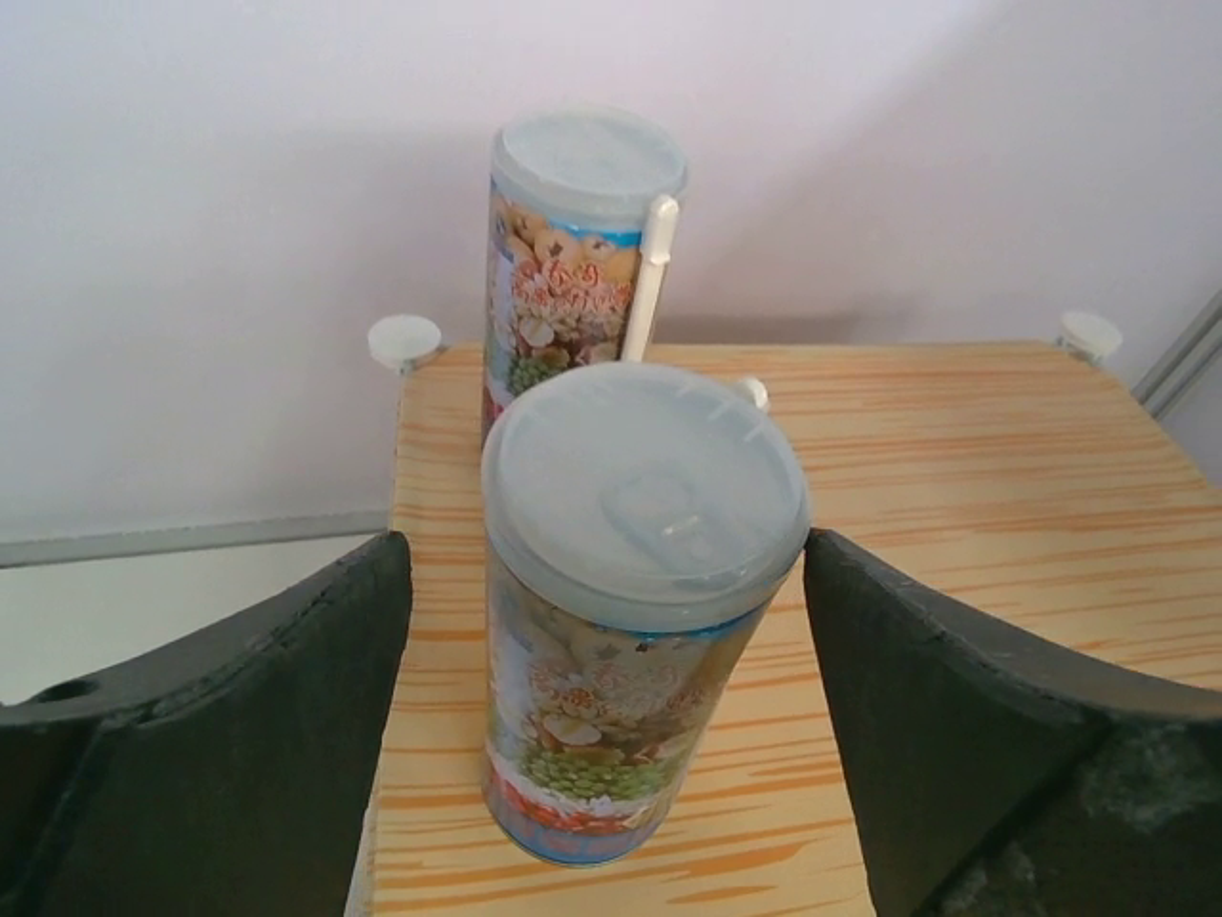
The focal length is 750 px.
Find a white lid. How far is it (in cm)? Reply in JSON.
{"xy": [646, 501], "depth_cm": 14.0}
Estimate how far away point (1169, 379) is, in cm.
77.9
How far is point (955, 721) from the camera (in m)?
0.085
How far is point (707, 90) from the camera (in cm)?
46.7
